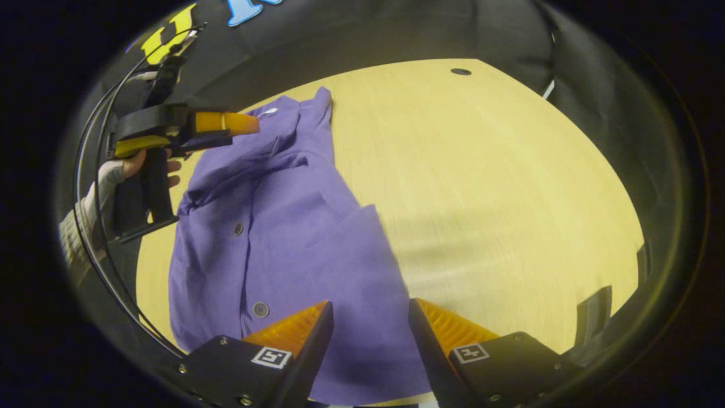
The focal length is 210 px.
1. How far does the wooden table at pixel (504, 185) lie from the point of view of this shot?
20.5 cm.
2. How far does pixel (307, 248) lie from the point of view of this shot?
21.8 cm.
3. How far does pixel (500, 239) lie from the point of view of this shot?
17.5 cm.
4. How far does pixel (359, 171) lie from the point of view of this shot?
26.9 cm.
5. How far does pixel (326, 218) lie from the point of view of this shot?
23.1 cm.
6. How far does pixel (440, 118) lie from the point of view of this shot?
29.6 cm.
